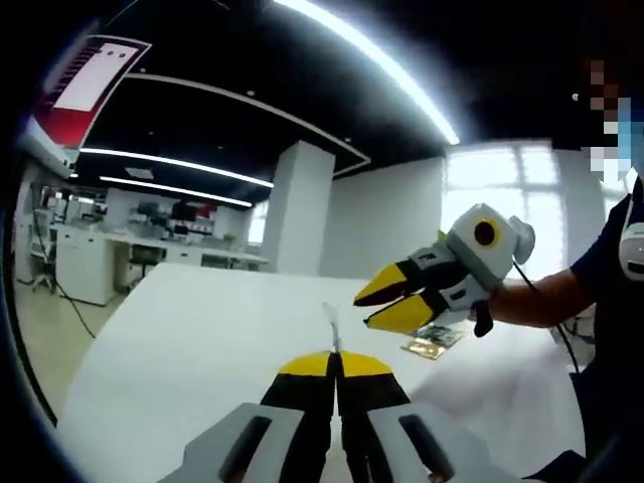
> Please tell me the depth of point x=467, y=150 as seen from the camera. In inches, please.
89.0 in
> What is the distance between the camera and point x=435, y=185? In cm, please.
264.3 cm
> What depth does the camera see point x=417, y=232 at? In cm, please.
279.5 cm
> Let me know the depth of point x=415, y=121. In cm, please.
225.7 cm
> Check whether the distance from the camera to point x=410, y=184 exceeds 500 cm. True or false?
false
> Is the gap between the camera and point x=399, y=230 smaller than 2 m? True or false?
false
